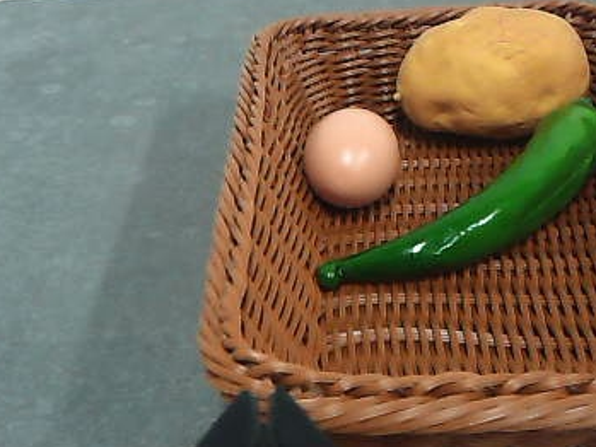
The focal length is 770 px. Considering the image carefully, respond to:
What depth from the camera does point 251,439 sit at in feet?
0.34

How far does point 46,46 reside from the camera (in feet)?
1.99

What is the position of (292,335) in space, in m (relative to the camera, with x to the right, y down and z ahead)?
(-0.002, 0.039, 0.273)

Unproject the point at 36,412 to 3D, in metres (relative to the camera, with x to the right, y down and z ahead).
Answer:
(-0.095, 0.069, 0.280)

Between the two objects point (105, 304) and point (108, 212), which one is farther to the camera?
point (108, 212)

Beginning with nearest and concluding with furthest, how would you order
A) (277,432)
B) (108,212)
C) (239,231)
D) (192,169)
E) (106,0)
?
(277,432) → (239,231) → (108,212) → (192,169) → (106,0)

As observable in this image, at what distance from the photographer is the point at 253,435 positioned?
0.344 feet

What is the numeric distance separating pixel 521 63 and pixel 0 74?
0.38 metres

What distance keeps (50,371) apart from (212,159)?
0.558 feet

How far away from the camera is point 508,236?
1.042ft

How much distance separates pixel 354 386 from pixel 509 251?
0.512 ft

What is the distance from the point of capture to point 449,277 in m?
0.32

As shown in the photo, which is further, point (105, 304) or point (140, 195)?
point (140, 195)

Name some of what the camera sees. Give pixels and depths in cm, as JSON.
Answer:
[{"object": "green pepper", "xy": [484, 217], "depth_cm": 31.4}, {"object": "orange-yellow fruit", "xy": [494, 70], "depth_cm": 36.8}, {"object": "wicker basket", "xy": [268, 224], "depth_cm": 28.6}, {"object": "pale pink fruit", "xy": [354, 156], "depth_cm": 33.8}]

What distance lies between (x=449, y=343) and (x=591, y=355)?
49 mm

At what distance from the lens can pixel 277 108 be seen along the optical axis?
0.36 m

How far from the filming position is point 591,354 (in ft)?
0.93

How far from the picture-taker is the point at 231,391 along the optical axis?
0.668 feet
